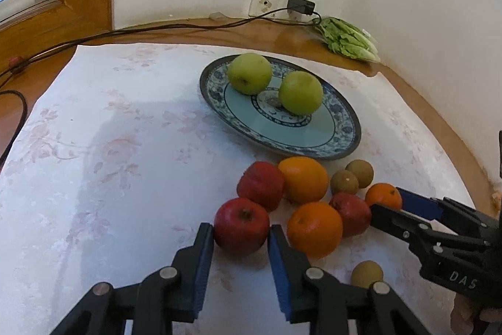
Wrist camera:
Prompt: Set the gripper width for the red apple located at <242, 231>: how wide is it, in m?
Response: Approx. 0.029 metres

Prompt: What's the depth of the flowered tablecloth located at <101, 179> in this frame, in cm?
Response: Approx. 13.8 centimetres

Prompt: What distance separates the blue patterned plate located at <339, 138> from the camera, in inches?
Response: Approx. 8.4 inches

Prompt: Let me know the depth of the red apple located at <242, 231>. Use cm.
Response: Approx. 10.9 centimetres

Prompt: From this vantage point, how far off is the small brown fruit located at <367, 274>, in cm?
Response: Approx. 12.0 centimetres

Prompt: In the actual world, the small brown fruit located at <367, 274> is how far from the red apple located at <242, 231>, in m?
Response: Approx. 0.090 metres

